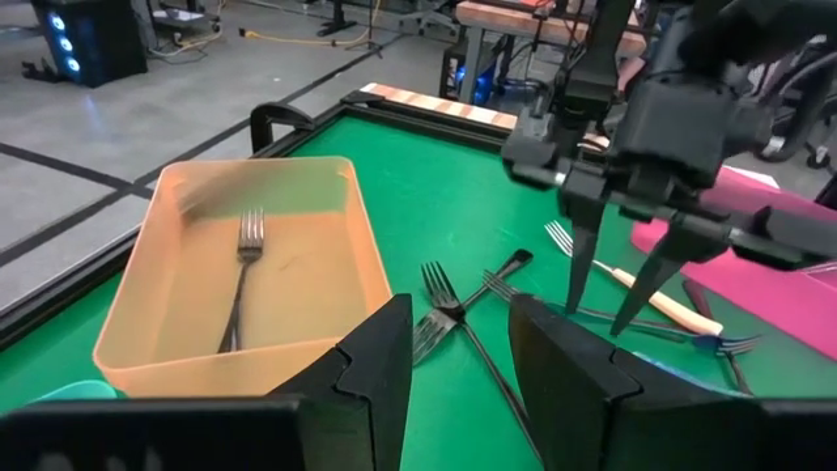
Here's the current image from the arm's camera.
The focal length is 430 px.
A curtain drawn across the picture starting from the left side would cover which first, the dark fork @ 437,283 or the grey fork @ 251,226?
the grey fork
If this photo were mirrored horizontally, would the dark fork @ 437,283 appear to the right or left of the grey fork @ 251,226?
left
